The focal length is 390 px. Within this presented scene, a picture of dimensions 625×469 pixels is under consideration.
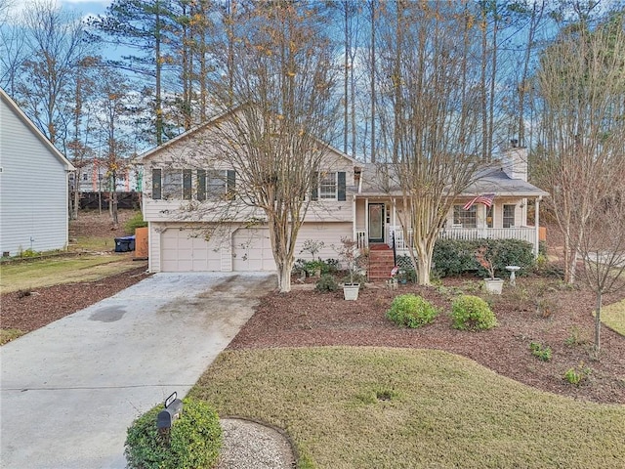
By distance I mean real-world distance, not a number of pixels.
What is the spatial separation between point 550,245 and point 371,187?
10540mm

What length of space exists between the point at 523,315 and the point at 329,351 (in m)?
4.67

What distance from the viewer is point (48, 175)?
20.6 metres

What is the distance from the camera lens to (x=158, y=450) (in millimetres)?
3076

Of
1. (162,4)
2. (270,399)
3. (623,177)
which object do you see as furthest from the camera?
(162,4)

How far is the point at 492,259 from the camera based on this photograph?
13508mm

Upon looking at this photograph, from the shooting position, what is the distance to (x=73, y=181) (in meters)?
32.4

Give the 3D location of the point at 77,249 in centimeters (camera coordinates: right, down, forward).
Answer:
(-1288, 83, 2133)

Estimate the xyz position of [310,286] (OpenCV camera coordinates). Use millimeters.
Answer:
(-78, 1664, 12383)

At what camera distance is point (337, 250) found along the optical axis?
51.1 feet

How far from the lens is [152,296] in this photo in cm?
1138

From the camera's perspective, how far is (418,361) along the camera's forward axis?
5.86 m

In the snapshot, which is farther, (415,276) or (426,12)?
(415,276)

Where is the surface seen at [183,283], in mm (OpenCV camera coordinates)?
(-4472, 1704, 13438)

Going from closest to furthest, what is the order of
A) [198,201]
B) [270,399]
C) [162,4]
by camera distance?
[270,399] → [198,201] → [162,4]

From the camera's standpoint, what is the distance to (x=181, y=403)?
3299 millimetres

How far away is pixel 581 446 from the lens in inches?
144

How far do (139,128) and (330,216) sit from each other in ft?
52.4

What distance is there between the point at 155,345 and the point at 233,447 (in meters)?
4.07

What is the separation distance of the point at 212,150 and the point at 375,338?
8.94 metres

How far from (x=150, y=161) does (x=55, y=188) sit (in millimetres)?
9837

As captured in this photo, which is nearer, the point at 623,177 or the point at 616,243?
the point at 616,243

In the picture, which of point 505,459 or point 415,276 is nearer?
point 505,459
